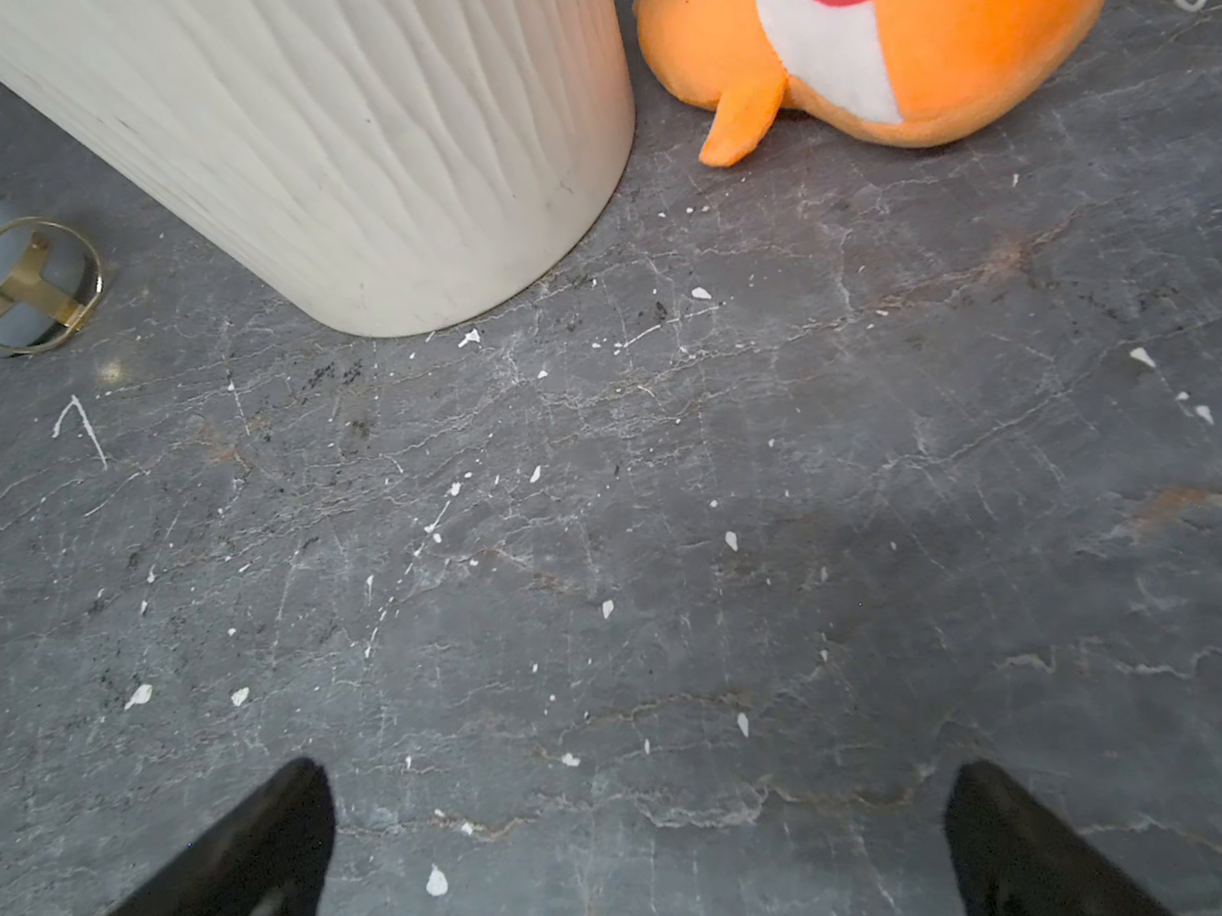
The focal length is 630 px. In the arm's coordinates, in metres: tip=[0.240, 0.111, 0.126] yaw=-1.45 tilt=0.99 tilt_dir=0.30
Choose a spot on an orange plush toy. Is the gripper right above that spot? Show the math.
Orange plush toy: at (893, 8)
Spot straight below the gripper: (737, 789)
Offset right in the image ≈ 0.079 m
Offset up in the image ≈ 0.213 m
Image right, in the arm's axes = (cos(yaw), sin(yaw)) = (cos(-1.45), sin(-1.45)) = (0.121, -0.993)
Image up, in the arm's axes = (-sin(yaw), cos(yaw)) = (0.993, 0.121)
Move = offset right · image right + offset up · image up = 0.079 · (0.121, -0.993) + 0.213 · (0.993, 0.121) = (0.221, -0.053) m
Target = tip + move = (0.240, 0.111) + (0.221, -0.053) = (0.461, 0.058) m
Length of the move = √(0.221² + (-0.053)²) = 0.227 m
Lined up (within 0.02 m)? 0.227 ≥ 0.02, so no
